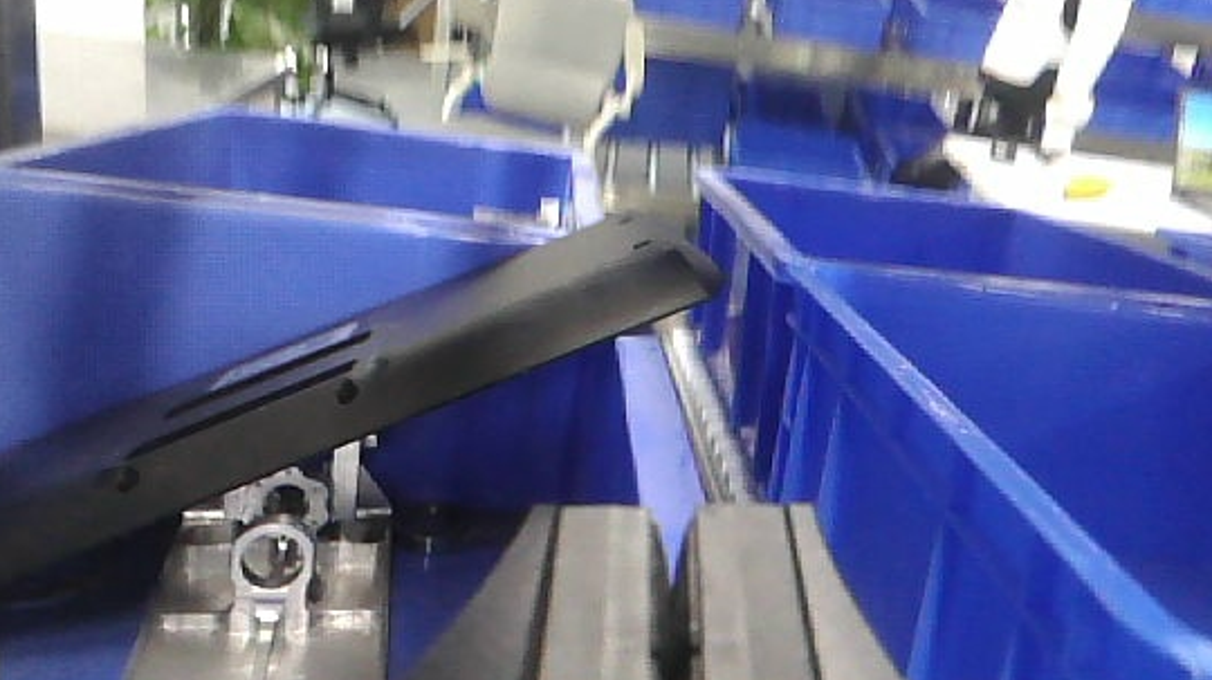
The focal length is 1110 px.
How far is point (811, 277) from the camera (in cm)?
59.7
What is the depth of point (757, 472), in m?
0.68
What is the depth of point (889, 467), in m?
0.47
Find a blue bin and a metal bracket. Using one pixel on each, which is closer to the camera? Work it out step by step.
Blue bin: at (1107, 517), depth ≈ 70.5 cm
Metal bracket: at (259, 656), depth ≈ 46.3 cm
Comparison: 46.3 < 70.5
Closer: metal bracket
